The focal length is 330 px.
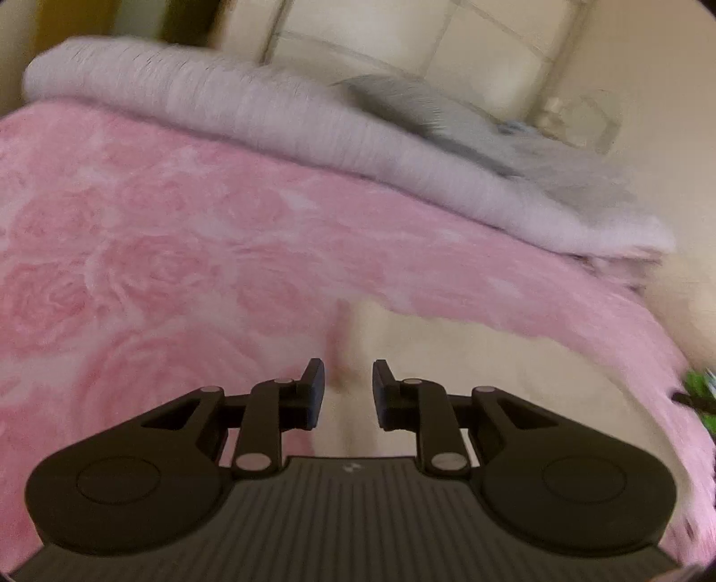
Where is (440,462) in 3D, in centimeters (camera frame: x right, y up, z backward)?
(1.8, -3.4, -6.2)

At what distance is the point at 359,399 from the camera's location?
0.769ft

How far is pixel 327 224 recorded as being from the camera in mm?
417

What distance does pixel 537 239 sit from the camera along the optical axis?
71.8 centimetres

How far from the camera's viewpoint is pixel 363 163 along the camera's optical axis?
0.569 m

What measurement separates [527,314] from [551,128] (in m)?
1.808

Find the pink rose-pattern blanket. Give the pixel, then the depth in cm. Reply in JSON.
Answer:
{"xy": [179, 251], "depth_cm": 28.5}

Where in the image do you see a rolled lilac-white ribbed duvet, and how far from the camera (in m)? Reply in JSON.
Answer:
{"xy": [269, 117], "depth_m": 0.496}

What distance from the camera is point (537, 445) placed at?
2.42 inches

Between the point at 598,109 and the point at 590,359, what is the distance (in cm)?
175.2

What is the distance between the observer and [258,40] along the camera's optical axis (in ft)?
4.179

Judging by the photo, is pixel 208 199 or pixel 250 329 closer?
pixel 250 329

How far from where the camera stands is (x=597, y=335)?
522 millimetres

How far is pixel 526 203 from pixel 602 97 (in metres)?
1.477

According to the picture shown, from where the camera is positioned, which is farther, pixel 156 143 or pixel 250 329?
pixel 156 143

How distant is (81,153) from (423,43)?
179.8cm

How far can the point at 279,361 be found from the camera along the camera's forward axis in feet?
0.785

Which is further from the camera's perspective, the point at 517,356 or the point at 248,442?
the point at 517,356

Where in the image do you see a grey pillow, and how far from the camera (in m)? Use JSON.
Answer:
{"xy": [403, 103], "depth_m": 0.646}

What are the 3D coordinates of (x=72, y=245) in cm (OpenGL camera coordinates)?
(-25.6, 4.7, -23.3)
